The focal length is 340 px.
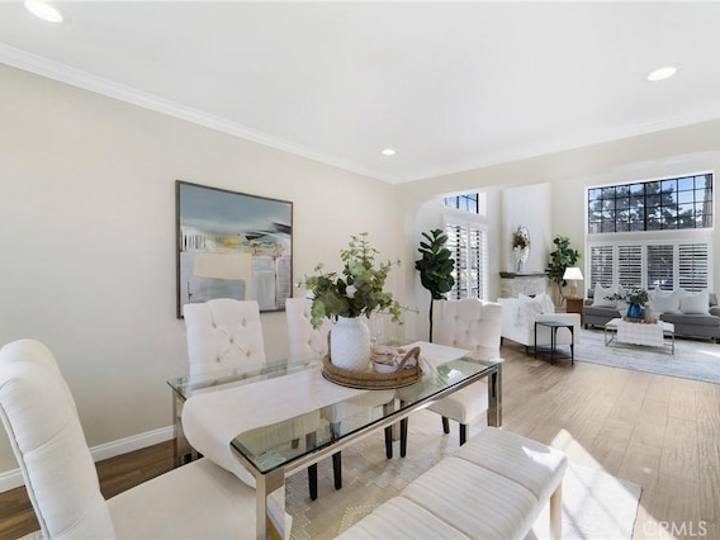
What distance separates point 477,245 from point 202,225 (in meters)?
5.21

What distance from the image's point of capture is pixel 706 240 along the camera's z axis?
683 cm

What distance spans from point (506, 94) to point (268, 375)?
239cm

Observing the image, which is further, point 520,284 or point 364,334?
point 520,284

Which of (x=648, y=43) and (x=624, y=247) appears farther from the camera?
(x=624, y=247)

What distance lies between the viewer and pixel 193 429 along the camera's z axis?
141 cm

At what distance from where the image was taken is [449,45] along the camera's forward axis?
180 centimetres

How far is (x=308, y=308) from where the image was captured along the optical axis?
8.37ft

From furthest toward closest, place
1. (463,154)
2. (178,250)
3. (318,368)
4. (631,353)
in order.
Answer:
(631,353) > (463,154) > (178,250) > (318,368)

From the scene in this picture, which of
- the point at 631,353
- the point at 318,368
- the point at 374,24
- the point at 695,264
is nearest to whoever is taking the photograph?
the point at 374,24

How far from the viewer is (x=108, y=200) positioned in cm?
230

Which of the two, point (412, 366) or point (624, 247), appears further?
point (624, 247)

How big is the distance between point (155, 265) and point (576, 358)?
18.3 ft

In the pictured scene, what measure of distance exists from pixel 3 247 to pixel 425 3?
2.61m

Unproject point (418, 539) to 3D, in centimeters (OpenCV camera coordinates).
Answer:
(18, 84, 104)

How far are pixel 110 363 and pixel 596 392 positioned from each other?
4.56 metres

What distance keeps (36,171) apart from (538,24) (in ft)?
9.56

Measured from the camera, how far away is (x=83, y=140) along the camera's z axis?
7.27 feet

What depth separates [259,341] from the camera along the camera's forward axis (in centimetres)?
229

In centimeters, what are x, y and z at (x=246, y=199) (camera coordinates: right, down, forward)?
(-99, -61, 296)

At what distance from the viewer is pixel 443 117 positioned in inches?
105

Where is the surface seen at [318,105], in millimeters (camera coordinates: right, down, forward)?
(-305, -1222, 2514)

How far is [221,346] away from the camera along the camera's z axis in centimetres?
211
